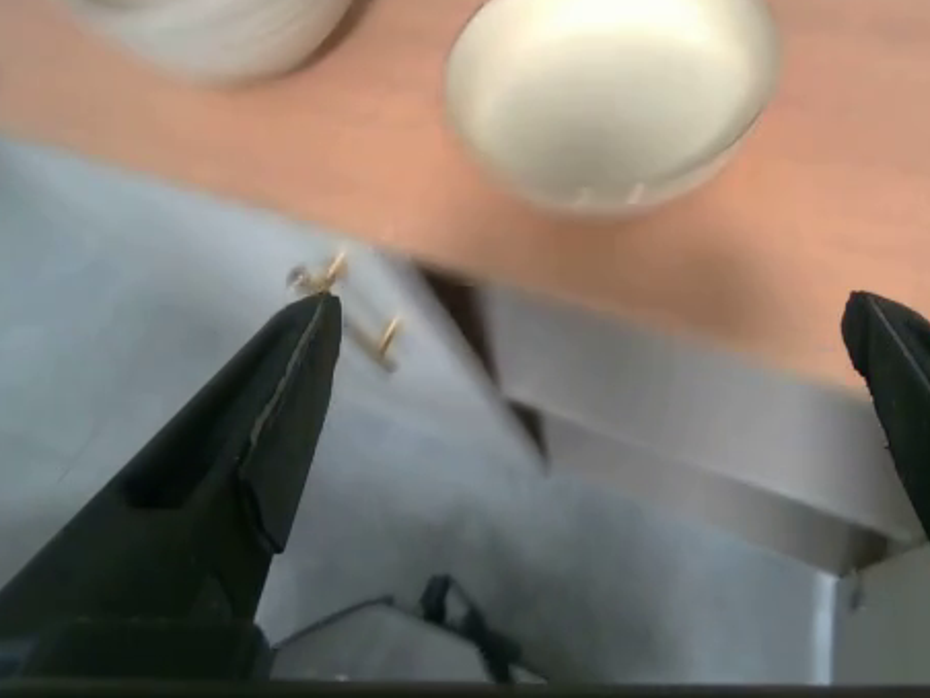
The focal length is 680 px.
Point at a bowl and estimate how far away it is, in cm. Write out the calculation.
Location: (612, 77)
Opposite edges: (447, 86), (774, 86)
Size in pixels = 774 - 447 = 327 px
Physical size ≈ 13.4 cm
Depth = focal length × physical size / size in pixels = 680 × 13.4 / 327 = 27.9 cm
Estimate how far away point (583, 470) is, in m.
0.885
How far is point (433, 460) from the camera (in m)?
1.056
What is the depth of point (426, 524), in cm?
101.8
